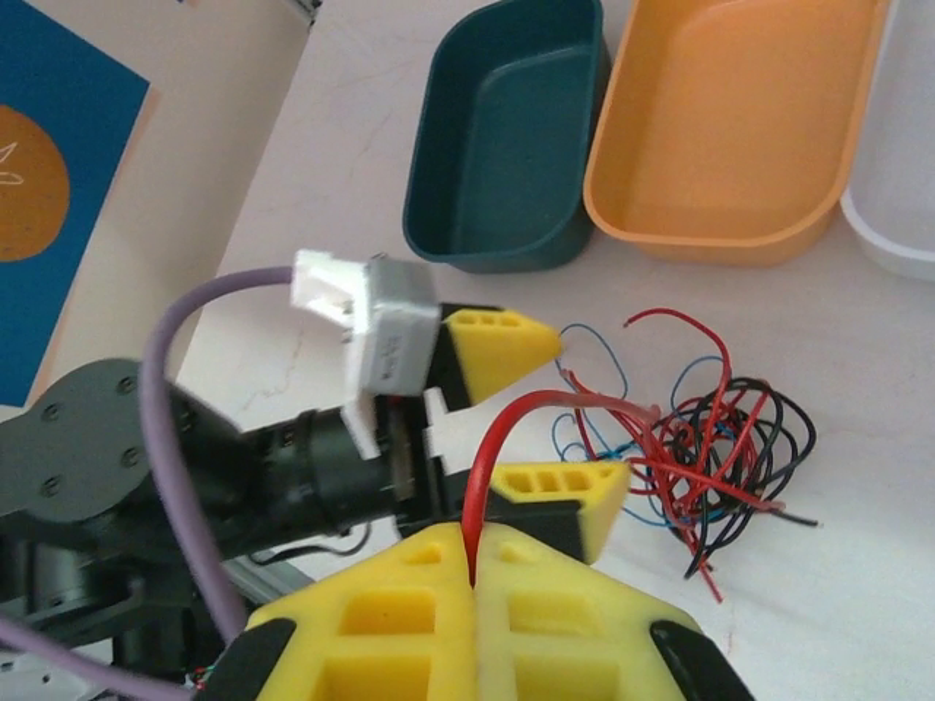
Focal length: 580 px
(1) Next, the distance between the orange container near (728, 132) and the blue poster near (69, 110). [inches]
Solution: approx 26.6 in
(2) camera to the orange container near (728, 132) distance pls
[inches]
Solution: The orange container near (728, 132) sits about 17.0 in away.
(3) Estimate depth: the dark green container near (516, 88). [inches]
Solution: The depth is 21.7 in.
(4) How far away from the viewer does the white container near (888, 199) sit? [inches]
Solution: That's 14.4 in.
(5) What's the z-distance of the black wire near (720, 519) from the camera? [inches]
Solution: I'd estimate 14.4 in.
